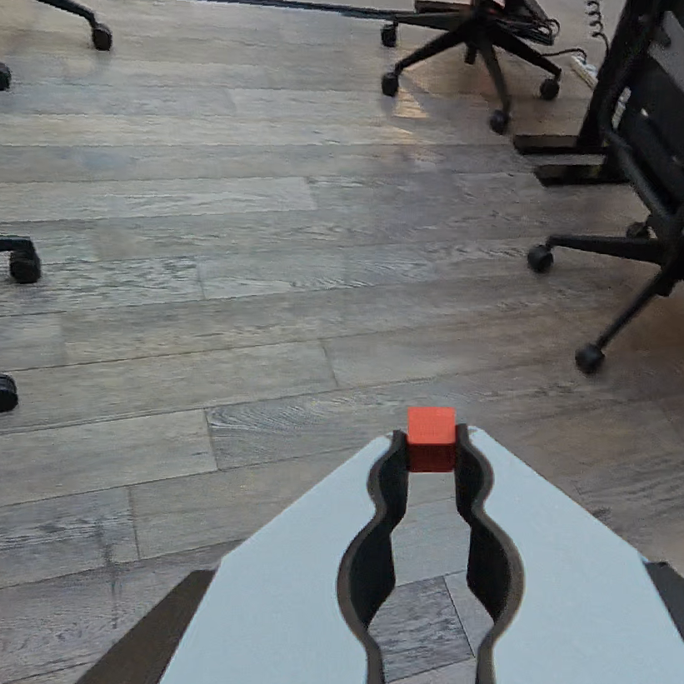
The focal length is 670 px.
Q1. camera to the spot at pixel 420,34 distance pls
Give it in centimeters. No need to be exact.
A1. 297 centimeters

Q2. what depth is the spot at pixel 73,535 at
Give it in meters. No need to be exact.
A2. 1.21 meters

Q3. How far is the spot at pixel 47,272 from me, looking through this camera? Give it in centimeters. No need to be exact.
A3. 173 centimeters

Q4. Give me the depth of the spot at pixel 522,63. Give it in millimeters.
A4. 2908 millimeters

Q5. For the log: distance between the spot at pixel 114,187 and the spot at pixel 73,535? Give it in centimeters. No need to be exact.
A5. 106 centimeters

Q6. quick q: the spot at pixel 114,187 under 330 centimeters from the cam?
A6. yep

